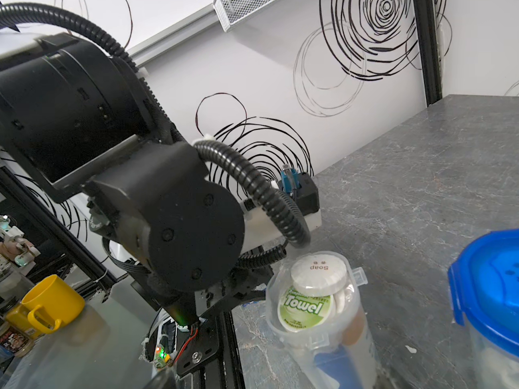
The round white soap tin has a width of 1.8 inches.
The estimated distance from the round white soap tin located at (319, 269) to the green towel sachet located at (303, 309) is 1.2 inches.
